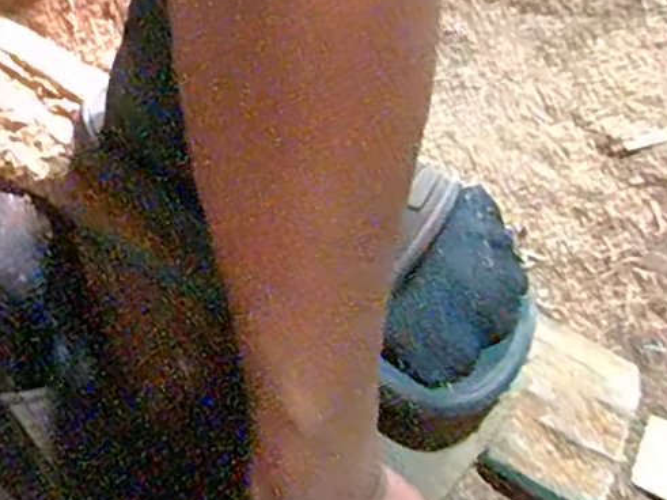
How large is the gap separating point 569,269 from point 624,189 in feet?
0.209

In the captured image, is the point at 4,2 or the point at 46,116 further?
the point at 4,2

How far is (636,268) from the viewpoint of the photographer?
45.2cm

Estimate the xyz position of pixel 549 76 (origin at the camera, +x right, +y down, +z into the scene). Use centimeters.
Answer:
(14.7, -11.8, 52.6)

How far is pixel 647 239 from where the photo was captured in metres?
0.456

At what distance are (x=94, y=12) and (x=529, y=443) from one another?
1.262ft

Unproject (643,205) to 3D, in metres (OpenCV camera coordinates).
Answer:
(0.188, -0.027, 0.468)

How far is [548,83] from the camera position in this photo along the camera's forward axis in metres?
0.522

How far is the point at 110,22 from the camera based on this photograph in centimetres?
50.7

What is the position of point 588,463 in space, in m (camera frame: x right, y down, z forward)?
(0.127, 0.107, 0.383)

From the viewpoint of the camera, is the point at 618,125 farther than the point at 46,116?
Yes

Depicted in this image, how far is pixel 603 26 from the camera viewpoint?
1.763 feet

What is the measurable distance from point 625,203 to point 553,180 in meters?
0.045

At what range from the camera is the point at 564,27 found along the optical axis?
0.541m

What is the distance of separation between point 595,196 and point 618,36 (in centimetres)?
13.2

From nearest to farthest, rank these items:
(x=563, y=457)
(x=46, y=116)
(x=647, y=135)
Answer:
(x=563, y=457) < (x=46, y=116) < (x=647, y=135)

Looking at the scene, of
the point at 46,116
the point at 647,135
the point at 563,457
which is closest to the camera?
the point at 563,457

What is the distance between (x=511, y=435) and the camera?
0.382 metres

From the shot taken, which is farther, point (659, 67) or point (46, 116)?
point (659, 67)

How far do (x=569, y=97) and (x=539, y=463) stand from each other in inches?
10.05

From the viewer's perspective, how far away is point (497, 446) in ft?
1.240

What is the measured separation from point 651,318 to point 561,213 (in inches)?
3.20

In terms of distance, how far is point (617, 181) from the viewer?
480 millimetres
